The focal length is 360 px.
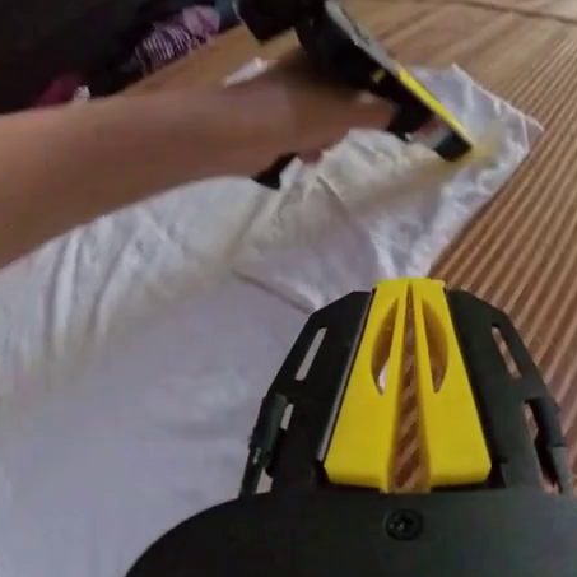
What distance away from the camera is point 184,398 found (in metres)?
0.31

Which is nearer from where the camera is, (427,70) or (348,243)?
(348,243)

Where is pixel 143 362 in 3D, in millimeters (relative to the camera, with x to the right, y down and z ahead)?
(-145, 73, 348)

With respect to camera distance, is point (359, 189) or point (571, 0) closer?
point (359, 189)

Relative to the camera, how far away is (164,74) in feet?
2.99

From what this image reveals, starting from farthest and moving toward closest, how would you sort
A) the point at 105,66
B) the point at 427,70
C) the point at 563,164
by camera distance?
the point at 105,66 > the point at 427,70 > the point at 563,164

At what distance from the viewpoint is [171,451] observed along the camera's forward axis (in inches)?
11.36

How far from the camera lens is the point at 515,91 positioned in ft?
1.25

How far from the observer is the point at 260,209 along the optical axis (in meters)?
0.41

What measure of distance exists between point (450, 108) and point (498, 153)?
118 millimetres

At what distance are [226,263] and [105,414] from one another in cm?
19.5

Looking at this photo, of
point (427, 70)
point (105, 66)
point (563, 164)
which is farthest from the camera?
point (105, 66)

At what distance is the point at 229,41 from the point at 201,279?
2.936ft

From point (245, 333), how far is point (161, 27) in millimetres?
1145

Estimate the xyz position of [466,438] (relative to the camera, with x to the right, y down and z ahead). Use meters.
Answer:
(0.033, 0.031, 0.062)

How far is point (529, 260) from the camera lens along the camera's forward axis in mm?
255

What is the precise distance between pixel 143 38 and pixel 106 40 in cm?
37.4

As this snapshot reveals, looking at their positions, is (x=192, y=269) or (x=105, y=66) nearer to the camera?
(x=192, y=269)

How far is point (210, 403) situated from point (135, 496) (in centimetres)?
11.0

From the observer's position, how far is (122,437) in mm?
312

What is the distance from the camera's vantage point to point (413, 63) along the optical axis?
20.01 inches

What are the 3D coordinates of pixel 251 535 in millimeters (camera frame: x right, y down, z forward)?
(-8, 39, 52)

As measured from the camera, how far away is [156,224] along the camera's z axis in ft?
1.53
